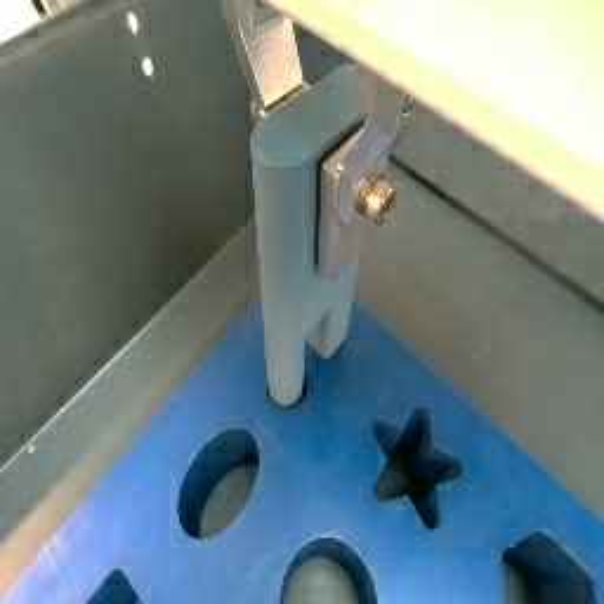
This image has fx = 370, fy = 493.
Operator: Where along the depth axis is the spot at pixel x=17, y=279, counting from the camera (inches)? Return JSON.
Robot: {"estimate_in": 8.2}
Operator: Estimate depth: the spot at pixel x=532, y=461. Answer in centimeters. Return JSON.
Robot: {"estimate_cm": 18.4}
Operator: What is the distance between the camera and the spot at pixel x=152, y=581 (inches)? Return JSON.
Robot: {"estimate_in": 6.4}
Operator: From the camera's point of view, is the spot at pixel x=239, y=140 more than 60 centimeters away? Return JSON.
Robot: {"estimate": false}
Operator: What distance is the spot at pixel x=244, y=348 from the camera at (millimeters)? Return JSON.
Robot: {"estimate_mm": 212}
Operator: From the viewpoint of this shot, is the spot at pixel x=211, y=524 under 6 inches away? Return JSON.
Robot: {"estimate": false}
